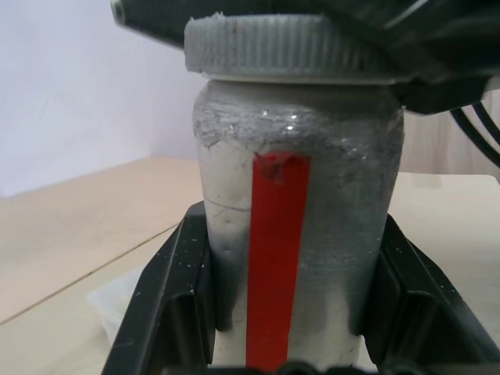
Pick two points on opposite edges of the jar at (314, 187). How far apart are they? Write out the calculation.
Actual size ≈ 3.9 cm
Edges: (204, 198), (394, 180)
Size in the image = √((394 - 204)² + (198 - 180)²) = 191 px
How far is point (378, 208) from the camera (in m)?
0.061
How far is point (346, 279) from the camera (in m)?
0.064
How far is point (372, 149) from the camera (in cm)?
5.6
